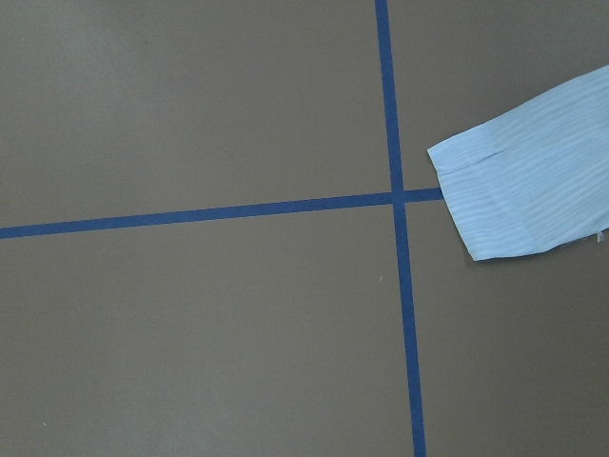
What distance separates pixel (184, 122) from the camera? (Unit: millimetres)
approx. 390 mm
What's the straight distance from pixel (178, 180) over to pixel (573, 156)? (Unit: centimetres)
approx. 32.7 cm
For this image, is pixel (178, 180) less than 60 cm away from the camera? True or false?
true
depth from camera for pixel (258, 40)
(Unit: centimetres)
approx. 38.1 cm
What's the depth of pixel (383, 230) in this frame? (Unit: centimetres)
approx. 37.0 cm
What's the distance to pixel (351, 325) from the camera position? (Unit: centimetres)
approx. 37.4 cm
